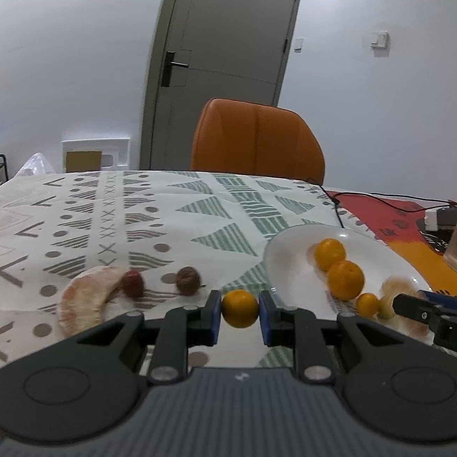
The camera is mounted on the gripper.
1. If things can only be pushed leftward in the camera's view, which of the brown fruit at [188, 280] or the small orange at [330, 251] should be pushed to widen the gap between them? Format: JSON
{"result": "the brown fruit"}
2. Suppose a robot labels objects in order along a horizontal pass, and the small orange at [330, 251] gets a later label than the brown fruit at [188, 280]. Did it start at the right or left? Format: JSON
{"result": "left"}
